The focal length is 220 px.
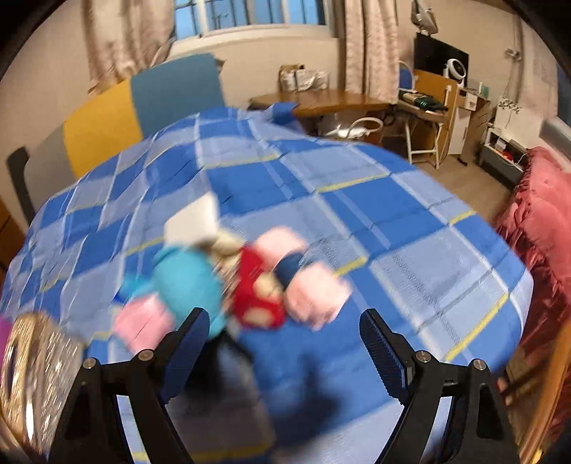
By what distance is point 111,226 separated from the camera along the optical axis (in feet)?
1.22

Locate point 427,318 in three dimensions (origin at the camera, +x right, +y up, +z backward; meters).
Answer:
(0.155, -0.075, -0.192)

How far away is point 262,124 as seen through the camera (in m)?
0.64

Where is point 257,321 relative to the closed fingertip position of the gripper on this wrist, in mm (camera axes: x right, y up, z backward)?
(-26, -30, -64)

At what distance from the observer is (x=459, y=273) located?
0.22m

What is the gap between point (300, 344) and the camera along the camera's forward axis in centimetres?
19.7

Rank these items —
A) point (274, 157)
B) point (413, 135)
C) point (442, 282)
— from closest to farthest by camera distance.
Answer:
point (442, 282), point (274, 157), point (413, 135)

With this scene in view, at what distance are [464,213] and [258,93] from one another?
3.930 ft

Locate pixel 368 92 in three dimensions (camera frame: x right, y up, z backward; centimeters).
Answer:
(52.5, 97.5, -102.7)

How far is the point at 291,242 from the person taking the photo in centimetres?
24.2

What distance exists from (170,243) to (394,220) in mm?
322

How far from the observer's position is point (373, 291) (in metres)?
0.23

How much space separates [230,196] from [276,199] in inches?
3.16

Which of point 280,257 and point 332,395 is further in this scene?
point 280,257

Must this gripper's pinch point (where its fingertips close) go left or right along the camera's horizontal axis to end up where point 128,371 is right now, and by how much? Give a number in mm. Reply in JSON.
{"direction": "left", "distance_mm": 58}

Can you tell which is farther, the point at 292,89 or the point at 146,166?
the point at 292,89

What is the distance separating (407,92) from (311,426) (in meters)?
1.70

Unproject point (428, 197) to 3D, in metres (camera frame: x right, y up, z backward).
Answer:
(0.264, 0.095, -0.330)

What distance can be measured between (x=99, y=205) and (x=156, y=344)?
0.58 metres

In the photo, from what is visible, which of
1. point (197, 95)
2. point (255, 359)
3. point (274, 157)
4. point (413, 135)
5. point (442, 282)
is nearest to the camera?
point (255, 359)

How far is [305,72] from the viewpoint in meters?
0.95

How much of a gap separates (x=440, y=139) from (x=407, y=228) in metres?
1.72

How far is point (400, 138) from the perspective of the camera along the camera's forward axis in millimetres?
1458

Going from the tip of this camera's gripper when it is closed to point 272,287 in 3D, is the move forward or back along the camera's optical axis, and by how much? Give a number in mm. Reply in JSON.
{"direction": "forward", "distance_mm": 84}

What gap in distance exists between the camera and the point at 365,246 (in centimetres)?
27.0

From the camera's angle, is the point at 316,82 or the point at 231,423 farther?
the point at 316,82

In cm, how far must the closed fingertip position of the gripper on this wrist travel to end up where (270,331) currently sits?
9.2
